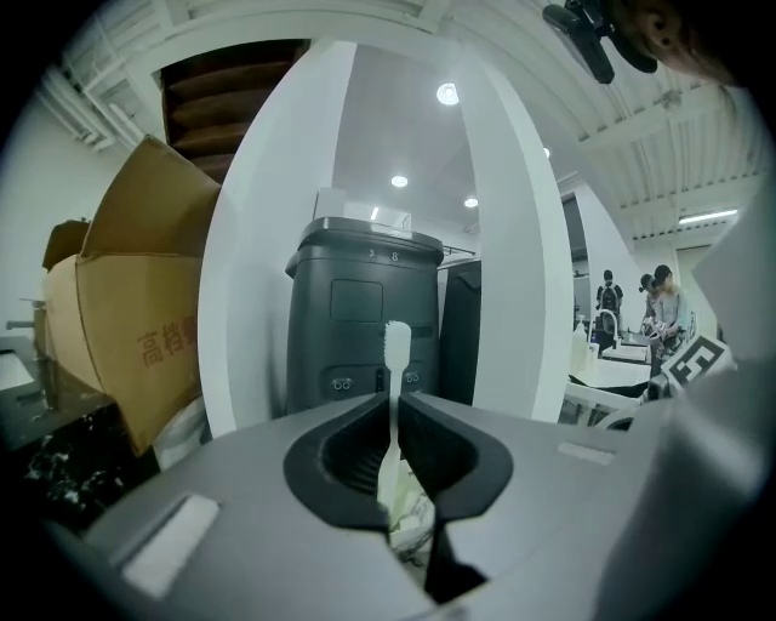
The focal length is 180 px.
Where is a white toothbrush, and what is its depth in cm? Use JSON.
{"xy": [397, 346], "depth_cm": 10.5}
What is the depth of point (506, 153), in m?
0.438
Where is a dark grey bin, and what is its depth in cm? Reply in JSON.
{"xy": [353, 305], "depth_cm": 52.1}
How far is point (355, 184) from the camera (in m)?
4.490
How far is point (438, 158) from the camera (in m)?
4.000
